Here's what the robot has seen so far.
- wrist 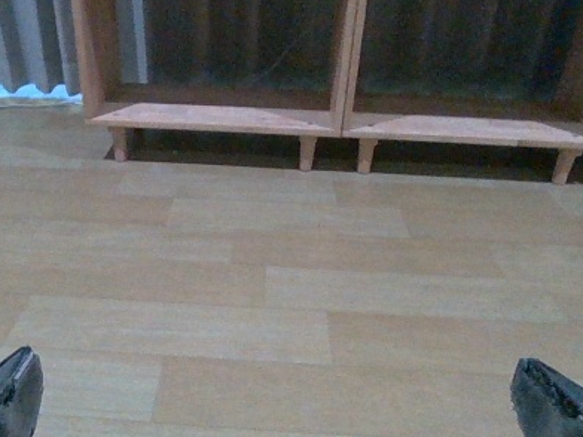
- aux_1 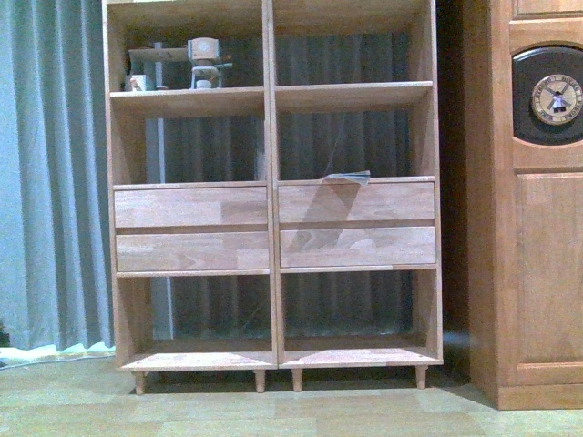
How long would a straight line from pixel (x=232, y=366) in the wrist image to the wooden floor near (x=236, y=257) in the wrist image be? Around 11.0 in.
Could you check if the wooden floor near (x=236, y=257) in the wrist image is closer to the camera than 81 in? Yes.
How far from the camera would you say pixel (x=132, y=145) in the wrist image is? Around 58.7 in.
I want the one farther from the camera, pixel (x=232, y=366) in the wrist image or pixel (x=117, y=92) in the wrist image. Pixel (x=117, y=92) in the wrist image.
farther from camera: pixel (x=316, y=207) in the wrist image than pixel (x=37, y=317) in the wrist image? Yes.
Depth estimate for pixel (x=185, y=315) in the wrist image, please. Around 36.0 in.
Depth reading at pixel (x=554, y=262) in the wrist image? Around 45.3 in.
